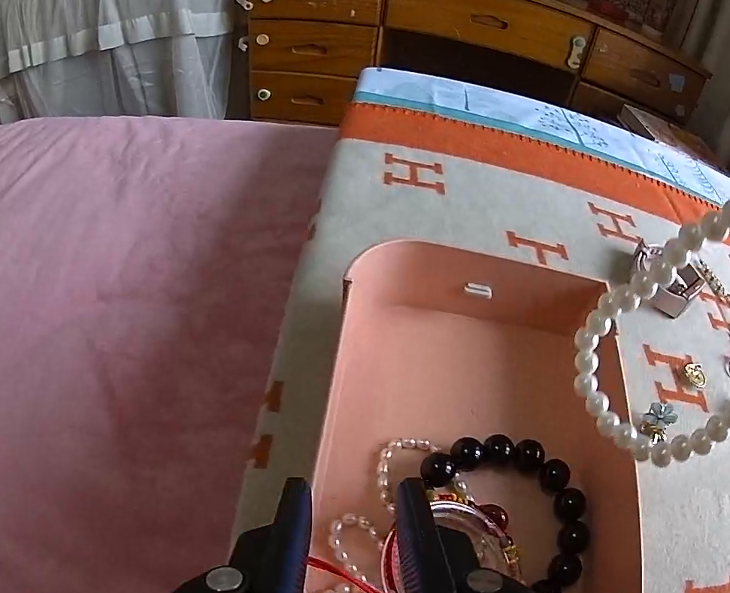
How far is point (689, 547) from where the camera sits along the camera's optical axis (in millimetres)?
173

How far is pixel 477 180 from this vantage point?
35.3 cm

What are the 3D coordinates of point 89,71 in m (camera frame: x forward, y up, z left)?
(1.018, 0.670, 0.741)

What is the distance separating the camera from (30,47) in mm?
924

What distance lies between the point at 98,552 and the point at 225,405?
0.153m

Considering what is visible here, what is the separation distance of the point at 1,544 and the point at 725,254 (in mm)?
691

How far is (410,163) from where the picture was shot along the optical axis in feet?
1.174

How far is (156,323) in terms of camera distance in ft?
1.281

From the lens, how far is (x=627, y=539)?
0.141 m

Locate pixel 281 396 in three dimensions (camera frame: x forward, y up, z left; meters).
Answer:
(0.213, -0.047, 0.040)

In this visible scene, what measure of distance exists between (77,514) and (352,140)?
14.41 inches

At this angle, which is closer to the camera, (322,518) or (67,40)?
(322,518)

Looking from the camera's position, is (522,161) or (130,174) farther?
(130,174)

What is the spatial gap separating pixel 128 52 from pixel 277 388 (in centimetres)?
120.1

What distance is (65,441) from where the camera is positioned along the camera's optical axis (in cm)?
30.3

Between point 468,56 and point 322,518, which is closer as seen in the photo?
point 322,518

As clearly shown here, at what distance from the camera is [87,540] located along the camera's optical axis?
25.5 centimetres

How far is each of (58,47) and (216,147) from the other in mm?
909

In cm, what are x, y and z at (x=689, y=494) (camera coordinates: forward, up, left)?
(19.3, -10.0, -18.3)

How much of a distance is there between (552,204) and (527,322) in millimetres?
150

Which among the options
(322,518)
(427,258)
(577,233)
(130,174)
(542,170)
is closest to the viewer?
(322,518)

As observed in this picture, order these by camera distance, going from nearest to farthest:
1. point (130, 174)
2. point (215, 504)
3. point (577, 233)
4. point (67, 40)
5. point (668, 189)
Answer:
point (215, 504), point (577, 233), point (668, 189), point (130, 174), point (67, 40)

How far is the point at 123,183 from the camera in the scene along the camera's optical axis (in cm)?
52.4
